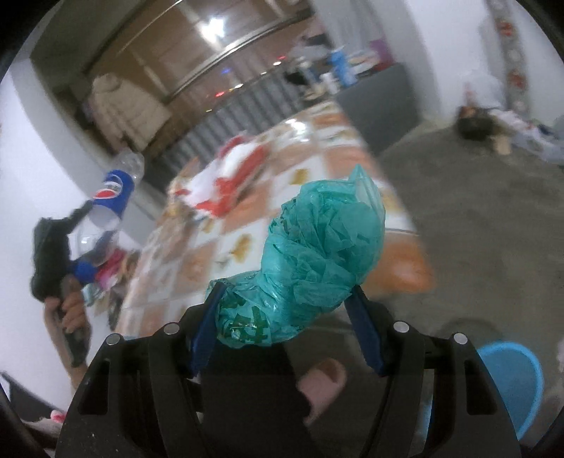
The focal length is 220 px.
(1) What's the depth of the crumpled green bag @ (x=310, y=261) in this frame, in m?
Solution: 0.100 m
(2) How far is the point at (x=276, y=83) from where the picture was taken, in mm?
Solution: 2001 mm
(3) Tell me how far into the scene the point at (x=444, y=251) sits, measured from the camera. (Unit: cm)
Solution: 61.7 cm
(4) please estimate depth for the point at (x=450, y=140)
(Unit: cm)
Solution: 87.5 cm
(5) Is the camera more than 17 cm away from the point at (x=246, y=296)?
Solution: no
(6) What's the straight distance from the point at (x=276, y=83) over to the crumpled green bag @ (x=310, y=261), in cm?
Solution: 253.4 cm
